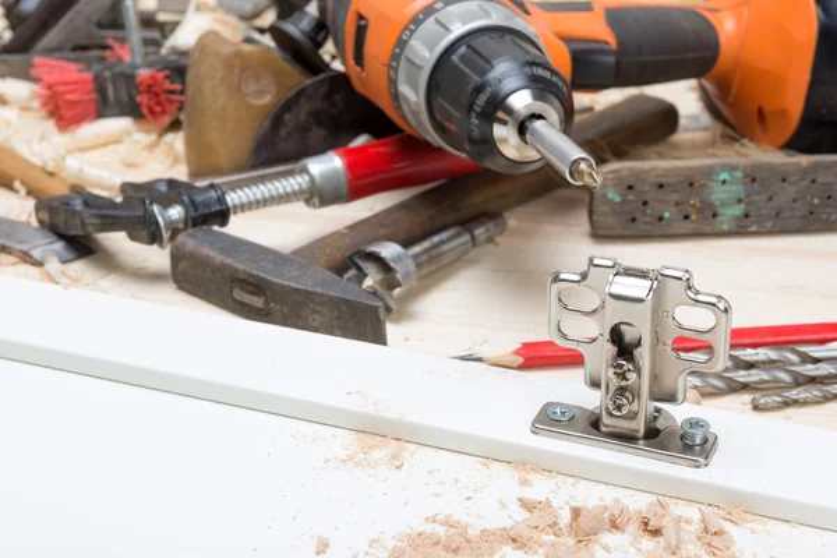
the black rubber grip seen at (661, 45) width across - 1.4 in
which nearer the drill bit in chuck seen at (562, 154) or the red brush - the drill bit in chuck
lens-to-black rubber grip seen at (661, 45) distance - 29.1 in
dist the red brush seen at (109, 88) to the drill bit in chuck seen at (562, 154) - 14.1 in
